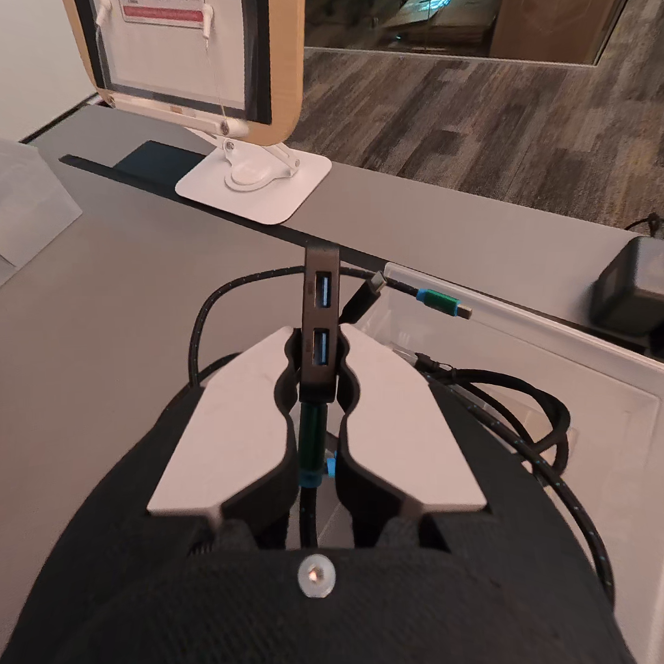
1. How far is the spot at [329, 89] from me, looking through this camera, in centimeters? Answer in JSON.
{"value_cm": 224}
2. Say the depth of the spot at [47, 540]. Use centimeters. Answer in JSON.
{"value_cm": 28}
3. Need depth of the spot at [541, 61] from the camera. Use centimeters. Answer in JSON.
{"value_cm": 207}
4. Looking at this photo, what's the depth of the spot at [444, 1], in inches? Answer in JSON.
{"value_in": 94}
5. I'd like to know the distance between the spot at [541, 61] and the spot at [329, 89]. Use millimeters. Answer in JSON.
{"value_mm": 1265}
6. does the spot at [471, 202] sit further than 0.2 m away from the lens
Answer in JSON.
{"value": true}
